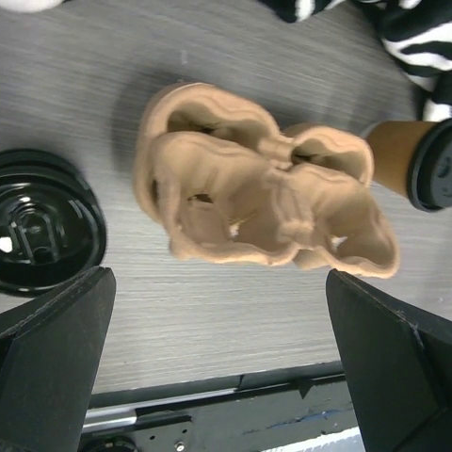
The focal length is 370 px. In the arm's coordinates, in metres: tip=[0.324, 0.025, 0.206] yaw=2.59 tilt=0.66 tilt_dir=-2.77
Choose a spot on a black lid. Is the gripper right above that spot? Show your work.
Black lid: pixel (449, 162)
Where the gripper would land: (166, 219)
Error right in the picture ≈ 0.265 m
Error up in the picture ≈ 0.009 m
Picture right, in the arm's axes = (cos(yaw), sin(yaw)) = (cos(2.59), sin(2.59)) = (-0.852, 0.524)
Picture up, in the arm's axes = (-sin(yaw), cos(yaw)) = (-0.524, -0.852)
Move = error right × picture right + error up × picture up = 0.265 × (-0.852, 0.524) + 0.009 × (-0.524, -0.852) = (-0.230, 0.131) m
Target = tip + move = (0.324, 0.025) + (-0.230, 0.131) = (0.094, 0.156) m
Length of the move = √((-0.230)² + 0.131²) = 0.265 m
Lined up (within 0.02 m)? 0.265 ≥ 0.02, so no
